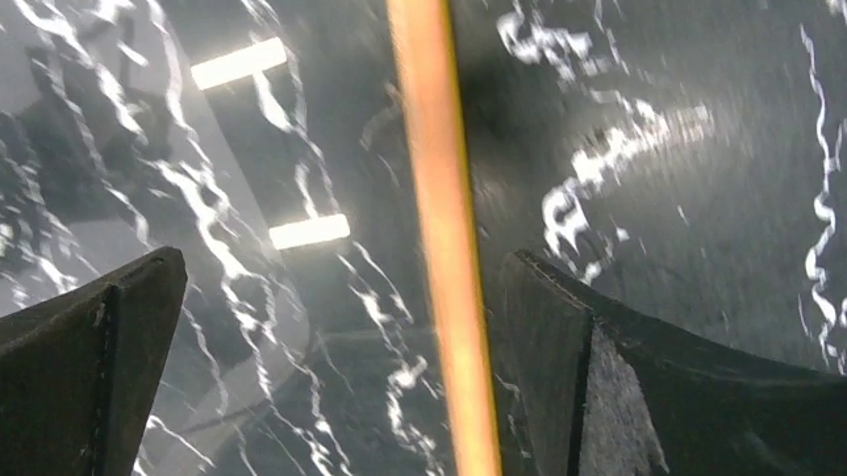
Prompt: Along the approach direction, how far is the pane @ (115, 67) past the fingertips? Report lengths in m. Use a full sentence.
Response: The fingertips would draw even with the pane @ (115, 67) after a forward move of 0.118 m.

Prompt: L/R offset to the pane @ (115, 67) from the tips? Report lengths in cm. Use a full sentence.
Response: Relative to the jaws, the side-to-side position of the pane @ (115, 67) is 10.0 cm left.

